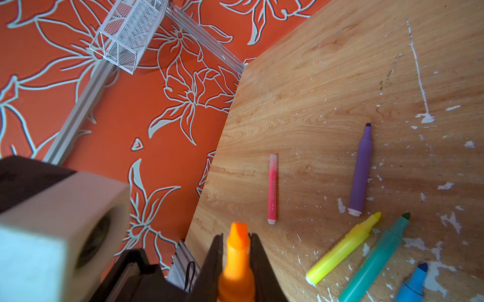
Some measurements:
How much reach is still needed along the approach axis to get level with the purple pen at (x=361, y=170)? Round it.
13 centimeters

Does the end effector need a leftward or rightward shift to align with the purple pen at (x=361, y=170)?
right

How far forward, along the gripper's axis, is the pink pen at (x=272, y=188) from the tips of the jaws? Round it.
21 centimeters

Whether the pink pen at (x=272, y=188) is to the gripper's right.
yes

